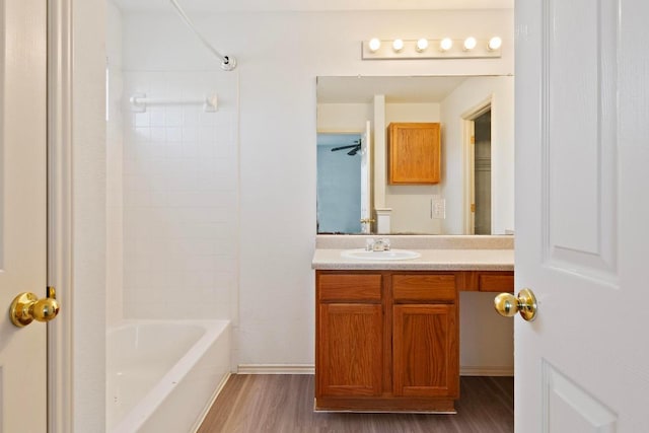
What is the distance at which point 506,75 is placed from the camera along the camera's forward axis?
8.74 ft

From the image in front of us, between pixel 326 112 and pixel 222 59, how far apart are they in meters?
0.76

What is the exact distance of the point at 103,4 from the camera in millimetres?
1062

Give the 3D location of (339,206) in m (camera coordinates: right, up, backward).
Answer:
(0.10, 0.07, -2.72)

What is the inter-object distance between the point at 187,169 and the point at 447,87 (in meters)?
1.83

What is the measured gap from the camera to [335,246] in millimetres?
2721

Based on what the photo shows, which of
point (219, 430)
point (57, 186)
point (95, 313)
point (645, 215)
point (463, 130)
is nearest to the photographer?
point (645, 215)

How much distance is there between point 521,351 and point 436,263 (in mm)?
1249

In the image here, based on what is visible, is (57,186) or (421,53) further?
(421,53)

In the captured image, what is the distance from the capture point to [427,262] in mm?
2133

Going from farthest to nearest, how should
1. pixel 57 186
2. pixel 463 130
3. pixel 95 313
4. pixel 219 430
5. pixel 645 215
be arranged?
pixel 463 130 → pixel 219 430 → pixel 95 313 → pixel 57 186 → pixel 645 215

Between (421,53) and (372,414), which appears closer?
(372,414)

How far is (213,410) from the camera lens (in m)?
2.22

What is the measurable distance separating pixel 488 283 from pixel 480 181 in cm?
82

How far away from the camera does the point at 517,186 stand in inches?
35.0

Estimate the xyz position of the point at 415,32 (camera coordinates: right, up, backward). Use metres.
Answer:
(0.61, 1.23, -2.70)

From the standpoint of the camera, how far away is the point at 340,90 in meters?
2.71

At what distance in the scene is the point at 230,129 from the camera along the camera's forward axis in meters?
2.73

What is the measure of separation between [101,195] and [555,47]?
3.56 ft

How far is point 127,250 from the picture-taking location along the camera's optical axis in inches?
108

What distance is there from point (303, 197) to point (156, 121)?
3.66 ft

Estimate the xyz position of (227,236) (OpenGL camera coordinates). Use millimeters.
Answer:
(-655, -137, -2740)

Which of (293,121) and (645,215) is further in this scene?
(293,121)
